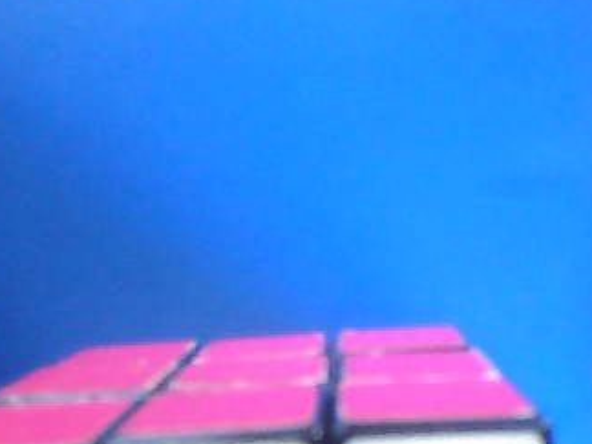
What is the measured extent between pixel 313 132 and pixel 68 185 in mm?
163

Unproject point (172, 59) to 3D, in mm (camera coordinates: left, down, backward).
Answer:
(71, -94, -495)

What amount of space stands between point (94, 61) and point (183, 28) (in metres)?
0.060

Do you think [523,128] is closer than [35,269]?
Yes

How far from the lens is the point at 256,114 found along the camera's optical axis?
497 mm

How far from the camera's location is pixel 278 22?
47.6 cm

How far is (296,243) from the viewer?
520 millimetres

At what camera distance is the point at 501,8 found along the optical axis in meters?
0.456

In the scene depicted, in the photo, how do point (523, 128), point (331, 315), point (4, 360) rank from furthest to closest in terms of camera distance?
point (4, 360) → point (331, 315) → point (523, 128)

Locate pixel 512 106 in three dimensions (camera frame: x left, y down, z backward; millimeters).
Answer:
(-124, -66, -472)

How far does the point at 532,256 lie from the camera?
50.0 centimetres

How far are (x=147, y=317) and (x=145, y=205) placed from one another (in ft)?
0.260

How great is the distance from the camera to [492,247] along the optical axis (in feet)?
1.644

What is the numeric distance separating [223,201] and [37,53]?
13.9 cm

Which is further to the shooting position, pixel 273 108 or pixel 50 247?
pixel 50 247

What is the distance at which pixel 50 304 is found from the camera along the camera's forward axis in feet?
1.875

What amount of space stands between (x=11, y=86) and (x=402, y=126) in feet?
0.783

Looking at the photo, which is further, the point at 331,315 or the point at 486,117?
the point at 331,315

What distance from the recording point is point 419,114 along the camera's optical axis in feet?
1.577

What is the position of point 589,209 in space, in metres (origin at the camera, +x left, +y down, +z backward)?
(-0.174, -0.008, -0.486)

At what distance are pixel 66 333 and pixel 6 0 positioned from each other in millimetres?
219

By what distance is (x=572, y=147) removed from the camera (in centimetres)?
47.5

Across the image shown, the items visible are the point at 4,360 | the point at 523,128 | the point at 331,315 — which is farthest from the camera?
the point at 4,360
